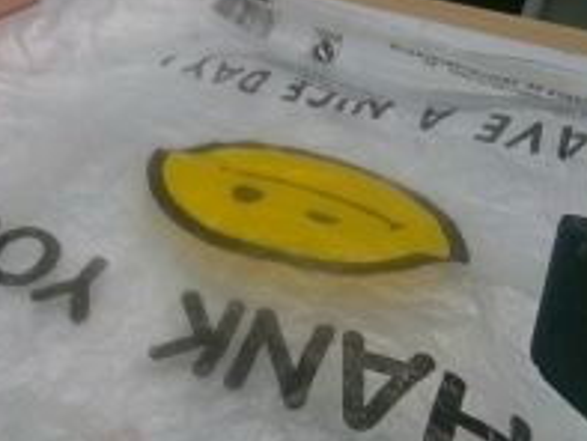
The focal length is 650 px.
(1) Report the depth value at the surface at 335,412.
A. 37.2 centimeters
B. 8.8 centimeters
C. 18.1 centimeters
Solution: C
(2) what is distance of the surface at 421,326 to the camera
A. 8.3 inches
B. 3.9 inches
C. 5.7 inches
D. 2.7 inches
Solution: A
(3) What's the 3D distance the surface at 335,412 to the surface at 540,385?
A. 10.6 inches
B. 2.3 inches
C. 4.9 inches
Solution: B
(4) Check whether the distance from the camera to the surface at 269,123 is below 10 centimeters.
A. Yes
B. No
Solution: B
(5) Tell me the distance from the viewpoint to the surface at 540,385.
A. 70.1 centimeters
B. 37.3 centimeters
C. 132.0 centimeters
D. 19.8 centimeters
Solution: D
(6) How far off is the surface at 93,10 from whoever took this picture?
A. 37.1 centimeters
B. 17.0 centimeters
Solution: A
